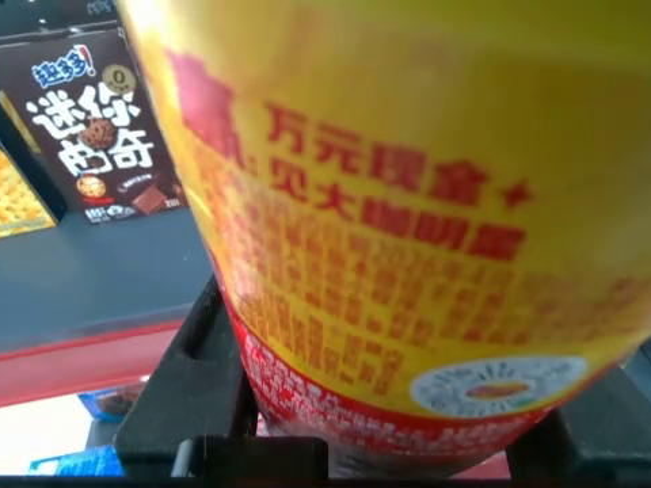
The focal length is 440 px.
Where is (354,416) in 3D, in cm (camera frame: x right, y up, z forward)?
(0.4, -2.5, 6.4)

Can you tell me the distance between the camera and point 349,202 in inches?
1.48

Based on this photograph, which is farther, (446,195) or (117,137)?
(117,137)

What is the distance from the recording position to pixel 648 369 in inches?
24.88

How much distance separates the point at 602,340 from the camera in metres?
0.05

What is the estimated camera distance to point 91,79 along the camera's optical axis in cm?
29.1

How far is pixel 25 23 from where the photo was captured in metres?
0.42

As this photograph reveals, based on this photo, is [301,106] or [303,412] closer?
[301,106]

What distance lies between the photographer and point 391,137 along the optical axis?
33mm

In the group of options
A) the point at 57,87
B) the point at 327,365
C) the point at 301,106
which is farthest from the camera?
the point at 57,87

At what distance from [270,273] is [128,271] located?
0.32m

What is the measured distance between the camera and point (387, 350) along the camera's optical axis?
0.05 m

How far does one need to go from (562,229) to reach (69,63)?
32.8cm

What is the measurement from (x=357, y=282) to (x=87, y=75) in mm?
314

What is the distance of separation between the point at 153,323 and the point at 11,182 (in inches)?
6.54

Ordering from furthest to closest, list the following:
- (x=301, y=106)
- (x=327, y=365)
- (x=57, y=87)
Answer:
(x=57, y=87) > (x=327, y=365) > (x=301, y=106)

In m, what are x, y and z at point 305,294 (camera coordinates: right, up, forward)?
(-0.002, -0.006, 0.048)

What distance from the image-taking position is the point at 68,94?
0.971 feet

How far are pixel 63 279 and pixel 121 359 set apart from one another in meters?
0.09

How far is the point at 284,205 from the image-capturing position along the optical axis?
0.04 m

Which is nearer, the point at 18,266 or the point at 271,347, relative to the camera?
the point at 271,347

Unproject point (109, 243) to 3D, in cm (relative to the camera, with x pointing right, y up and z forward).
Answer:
(-17.5, 0.0, 35.7)

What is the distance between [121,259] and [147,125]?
0.10m
